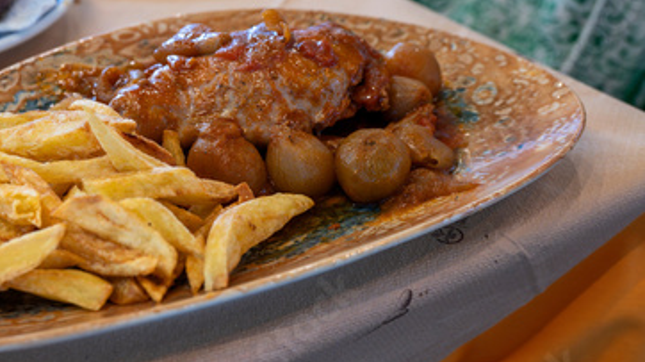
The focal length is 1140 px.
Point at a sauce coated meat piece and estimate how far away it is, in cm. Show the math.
Location: (252, 81)
Endpoints: (95, 91), (383, 70)
Apparent size = √((383 − 95)² + (91 − 70)²) = 289 px
Actual size ≈ 11.6 cm
Distance = focal length × actual size / apparent size = 1140 × 11.6 / 289 = 45.8 cm
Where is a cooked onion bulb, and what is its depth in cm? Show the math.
Location: (227, 156)
Endpoints: (198, 138), (266, 181)
Apparent size = √((266 − 198)² + (181 − 138)²) = 80 px
Actual size ≈ 3.0 cm
Distance = focal length × actual size / apparent size = 1140 × 3.0 / 80 = 42.8 cm
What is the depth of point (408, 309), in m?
0.40
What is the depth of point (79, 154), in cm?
41.8
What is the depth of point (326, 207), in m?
0.43
